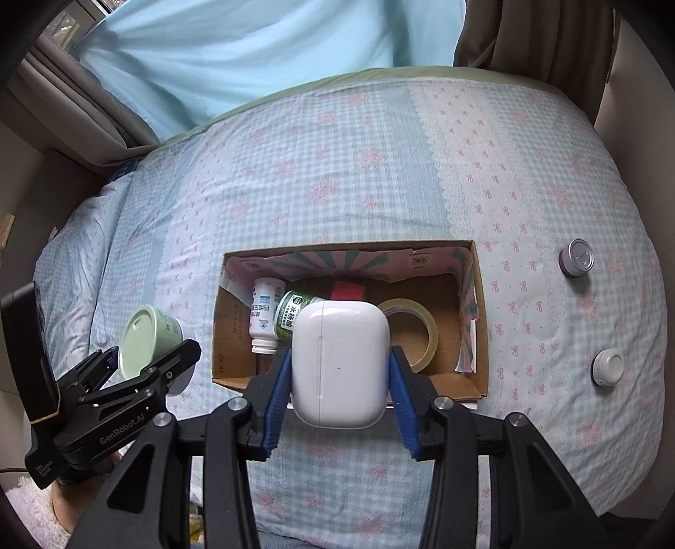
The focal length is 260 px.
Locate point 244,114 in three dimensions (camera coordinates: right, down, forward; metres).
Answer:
(-0.258, -0.481, 0.557)

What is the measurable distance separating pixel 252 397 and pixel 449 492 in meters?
0.065

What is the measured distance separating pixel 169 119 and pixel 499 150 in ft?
4.056

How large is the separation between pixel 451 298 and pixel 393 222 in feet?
0.464

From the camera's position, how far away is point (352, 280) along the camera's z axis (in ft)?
1.204

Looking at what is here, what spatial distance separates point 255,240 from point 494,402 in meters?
0.453

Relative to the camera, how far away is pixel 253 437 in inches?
2.44

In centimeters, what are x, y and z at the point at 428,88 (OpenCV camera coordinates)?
(20.5, -45.4, 42.5)

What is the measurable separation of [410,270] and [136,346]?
311 mm

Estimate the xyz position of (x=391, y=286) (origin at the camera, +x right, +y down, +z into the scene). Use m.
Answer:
(0.073, -0.004, 0.349)

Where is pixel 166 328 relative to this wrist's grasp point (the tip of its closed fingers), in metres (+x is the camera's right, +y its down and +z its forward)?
(-0.131, -0.007, 0.033)

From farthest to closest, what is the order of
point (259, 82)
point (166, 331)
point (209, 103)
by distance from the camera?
point (209, 103)
point (259, 82)
point (166, 331)

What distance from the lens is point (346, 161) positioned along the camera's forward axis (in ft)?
1.399

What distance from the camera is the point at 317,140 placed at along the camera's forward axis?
1.508ft

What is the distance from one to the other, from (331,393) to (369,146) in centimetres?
45.1

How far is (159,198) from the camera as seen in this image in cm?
57.6

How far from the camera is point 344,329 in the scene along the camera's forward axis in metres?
0.102

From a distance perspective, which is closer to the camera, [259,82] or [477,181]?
[477,181]

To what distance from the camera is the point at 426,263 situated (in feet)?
0.993

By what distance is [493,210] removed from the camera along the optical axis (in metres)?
0.336

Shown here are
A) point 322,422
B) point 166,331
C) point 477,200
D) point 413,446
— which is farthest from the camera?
point 477,200

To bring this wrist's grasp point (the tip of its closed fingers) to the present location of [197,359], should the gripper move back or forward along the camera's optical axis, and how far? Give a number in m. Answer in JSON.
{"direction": "forward", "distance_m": 0.041}

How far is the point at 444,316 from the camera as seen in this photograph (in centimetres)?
32.1

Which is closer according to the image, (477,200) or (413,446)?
(413,446)

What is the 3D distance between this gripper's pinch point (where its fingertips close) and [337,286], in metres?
0.208

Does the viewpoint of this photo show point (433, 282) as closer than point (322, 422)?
No

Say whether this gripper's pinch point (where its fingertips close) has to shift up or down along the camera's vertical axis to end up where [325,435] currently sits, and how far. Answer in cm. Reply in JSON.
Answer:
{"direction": "down", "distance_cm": 16.7}
